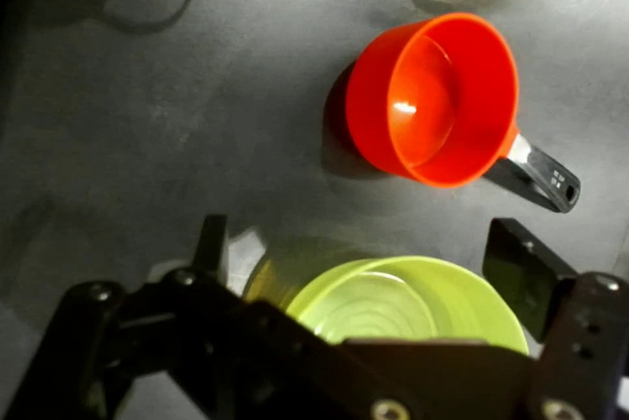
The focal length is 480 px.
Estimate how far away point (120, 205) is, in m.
0.228
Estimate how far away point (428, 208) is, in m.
0.255
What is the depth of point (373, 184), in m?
0.249
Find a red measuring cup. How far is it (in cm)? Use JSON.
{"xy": [432, 90], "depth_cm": 24.4}
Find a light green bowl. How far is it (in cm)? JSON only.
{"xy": [411, 297], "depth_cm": 25.4}
